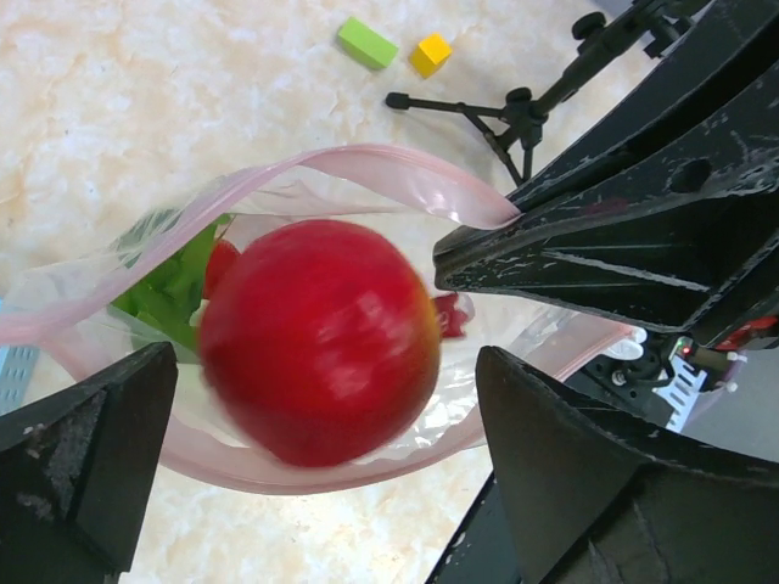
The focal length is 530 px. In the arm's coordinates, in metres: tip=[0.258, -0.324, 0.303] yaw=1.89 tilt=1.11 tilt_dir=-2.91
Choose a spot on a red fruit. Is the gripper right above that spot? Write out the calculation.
Red fruit: at (318, 331)
Spot straight below the gripper: (321, 360)
Offset right in the image ≈ -0.003 m
Offset up in the image ≈ 0.006 m
Image right, in the arm's axes = (cos(yaw), sin(yaw)) = (cos(1.89), sin(1.89)) = (-0.314, 0.949)
Image up, in the arm's axes = (-sin(yaw), cos(yaw)) = (-0.949, -0.314)
Move = offset right * image right + offset up * image up = -0.003 * (-0.314, 0.949) + 0.006 * (-0.949, -0.314) = (-0.005, -0.005) m
Goal = tip + move = (0.258, -0.324) + (-0.005, -0.005) = (0.253, -0.329) m
Distance to move = sqrt((-0.005)^2 + (-0.005)^2) = 0.007 m
Lined up (within 0.02 m)? 0.007 < 0.02, so yes
